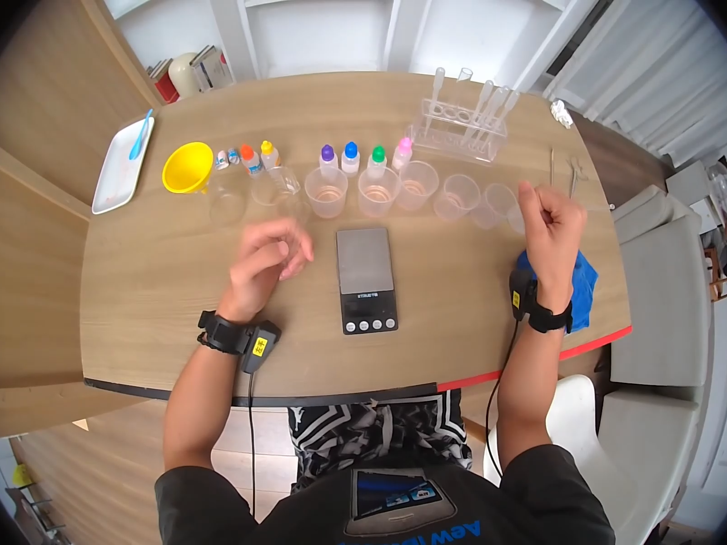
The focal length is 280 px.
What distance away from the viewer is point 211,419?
0.870 feet

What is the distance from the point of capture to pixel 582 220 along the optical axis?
214mm

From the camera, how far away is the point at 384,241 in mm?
368

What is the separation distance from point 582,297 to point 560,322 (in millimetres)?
170

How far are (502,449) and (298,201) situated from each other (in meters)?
0.482

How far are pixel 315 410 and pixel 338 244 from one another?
12.01 inches

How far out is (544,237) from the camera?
0.235m

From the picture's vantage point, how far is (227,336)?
29.4cm

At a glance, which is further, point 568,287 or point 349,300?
point 349,300

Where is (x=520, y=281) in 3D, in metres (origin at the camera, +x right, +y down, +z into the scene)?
(0.198, 0.011, 0.314)

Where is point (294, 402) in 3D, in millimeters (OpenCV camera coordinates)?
(-94, 174, 340)

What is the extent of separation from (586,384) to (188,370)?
1025 mm

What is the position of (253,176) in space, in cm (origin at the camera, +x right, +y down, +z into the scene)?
(-17.1, -14.9, 39.5)

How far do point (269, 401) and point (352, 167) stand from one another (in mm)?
343

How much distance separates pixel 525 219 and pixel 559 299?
4.03 inches

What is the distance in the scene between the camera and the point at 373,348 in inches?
14.03

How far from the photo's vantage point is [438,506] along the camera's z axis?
23.1cm

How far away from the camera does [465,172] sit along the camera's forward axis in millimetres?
451

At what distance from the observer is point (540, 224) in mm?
236
